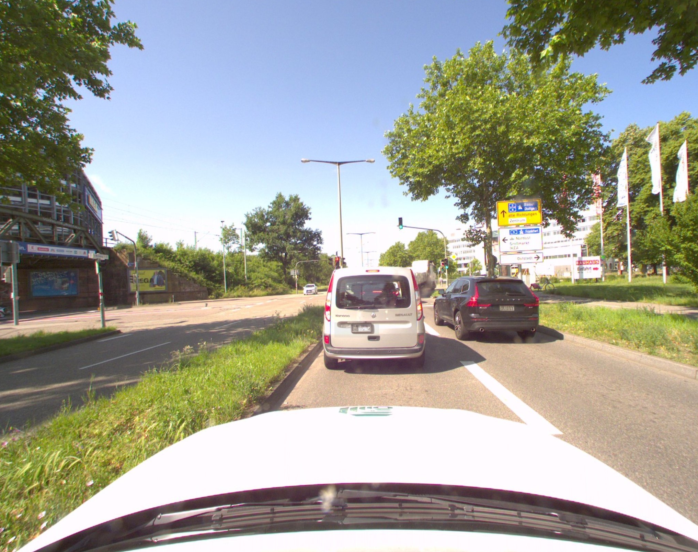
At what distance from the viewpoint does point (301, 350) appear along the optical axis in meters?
6.54

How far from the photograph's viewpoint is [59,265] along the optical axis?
37429 mm

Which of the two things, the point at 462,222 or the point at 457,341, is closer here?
the point at 457,341

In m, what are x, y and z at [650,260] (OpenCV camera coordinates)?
(14.84, -0.75, 15.84)

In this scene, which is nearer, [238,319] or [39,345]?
[39,345]

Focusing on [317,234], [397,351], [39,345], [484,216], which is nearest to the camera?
[397,351]

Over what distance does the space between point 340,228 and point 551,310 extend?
15057 millimetres

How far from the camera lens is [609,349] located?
258 inches

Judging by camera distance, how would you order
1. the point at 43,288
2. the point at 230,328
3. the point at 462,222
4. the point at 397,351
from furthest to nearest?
the point at 43,288
the point at 462,222
the point at 230,328
the point at 397,351

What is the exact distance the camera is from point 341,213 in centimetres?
2422

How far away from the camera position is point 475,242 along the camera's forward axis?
19034 millimetres

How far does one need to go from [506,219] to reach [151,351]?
14.7 m

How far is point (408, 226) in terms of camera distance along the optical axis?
79.6ft

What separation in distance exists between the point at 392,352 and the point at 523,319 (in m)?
3.90

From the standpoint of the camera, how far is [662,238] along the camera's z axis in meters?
14.8

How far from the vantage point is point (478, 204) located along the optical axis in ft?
64.0

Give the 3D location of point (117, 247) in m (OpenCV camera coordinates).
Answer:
(-26.57, -3.19, 39.47)

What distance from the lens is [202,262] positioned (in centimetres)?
4735

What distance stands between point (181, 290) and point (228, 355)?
40176mm

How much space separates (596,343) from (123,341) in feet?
44.4

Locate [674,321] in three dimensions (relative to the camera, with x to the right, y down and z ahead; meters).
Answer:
(8.73, 1.21, 8.58)

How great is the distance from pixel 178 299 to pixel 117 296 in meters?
6.06

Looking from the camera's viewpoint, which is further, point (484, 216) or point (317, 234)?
point (317, 234)
